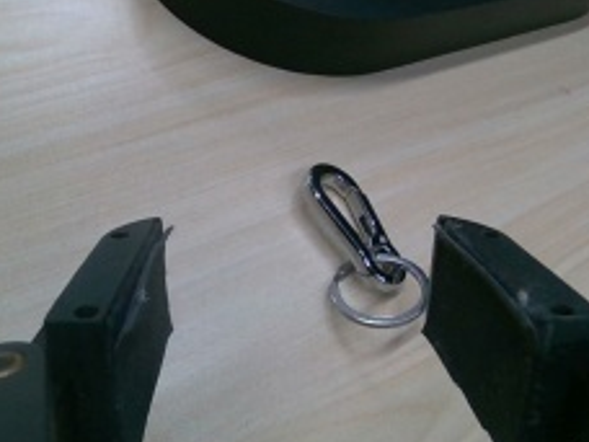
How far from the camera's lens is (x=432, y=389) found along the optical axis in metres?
0.171

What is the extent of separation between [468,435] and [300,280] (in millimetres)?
66

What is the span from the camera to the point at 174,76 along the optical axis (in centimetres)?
20.5

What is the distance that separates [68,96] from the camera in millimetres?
185

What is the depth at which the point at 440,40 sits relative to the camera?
0.251 metres

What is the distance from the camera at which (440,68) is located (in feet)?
0.848

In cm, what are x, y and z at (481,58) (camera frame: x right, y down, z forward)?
(8.7, -7.7, 27.3)

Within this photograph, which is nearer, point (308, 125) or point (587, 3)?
point (308, 125)

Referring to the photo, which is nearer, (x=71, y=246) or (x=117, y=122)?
(x=71, y=246)

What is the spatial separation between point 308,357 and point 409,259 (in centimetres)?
5.4

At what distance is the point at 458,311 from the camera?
93mm

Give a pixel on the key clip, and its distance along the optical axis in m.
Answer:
[360, 244], 0.185 m

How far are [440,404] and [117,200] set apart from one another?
115 mm

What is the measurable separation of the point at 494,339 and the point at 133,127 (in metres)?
0.142

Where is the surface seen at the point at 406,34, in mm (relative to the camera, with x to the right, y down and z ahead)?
(45, -75, 231)

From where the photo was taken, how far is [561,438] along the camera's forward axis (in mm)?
78

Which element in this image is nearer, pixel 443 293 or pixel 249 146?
pixel 443 293

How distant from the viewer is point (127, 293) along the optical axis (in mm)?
78
